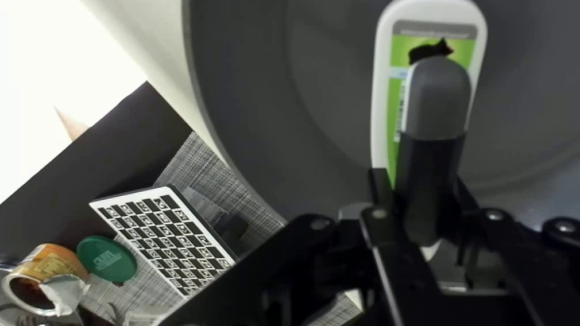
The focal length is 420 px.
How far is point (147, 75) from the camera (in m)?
0.241
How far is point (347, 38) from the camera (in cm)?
18.8
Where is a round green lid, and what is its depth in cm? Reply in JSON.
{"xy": [107, 258], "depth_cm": 62.3}
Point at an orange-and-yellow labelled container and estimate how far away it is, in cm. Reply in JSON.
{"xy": [57, 263], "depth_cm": 61.1}
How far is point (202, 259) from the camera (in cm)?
52.2
